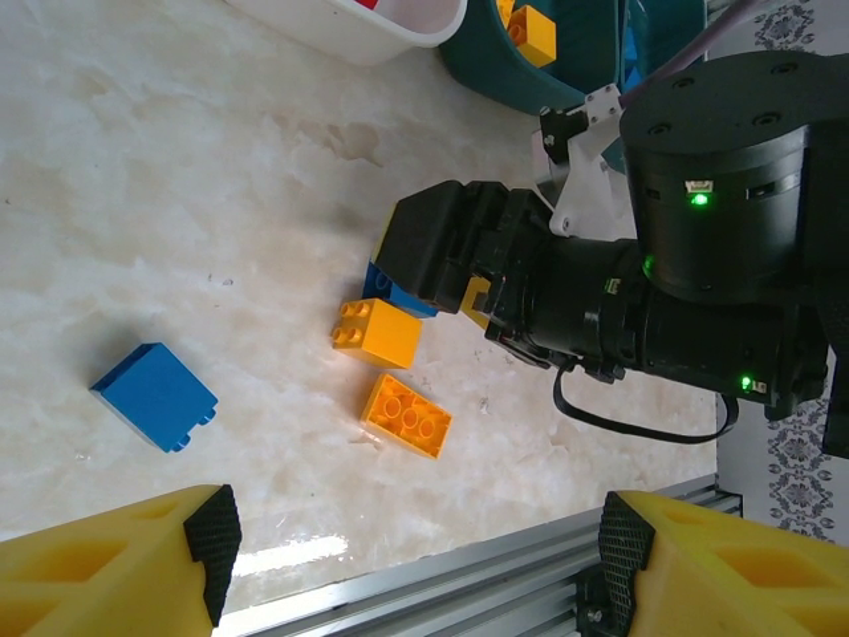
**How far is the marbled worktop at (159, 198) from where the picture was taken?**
~260 mm

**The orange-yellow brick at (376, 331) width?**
~35 mm

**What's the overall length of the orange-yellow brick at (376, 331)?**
~51 mm

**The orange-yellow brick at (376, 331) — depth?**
~303 mm

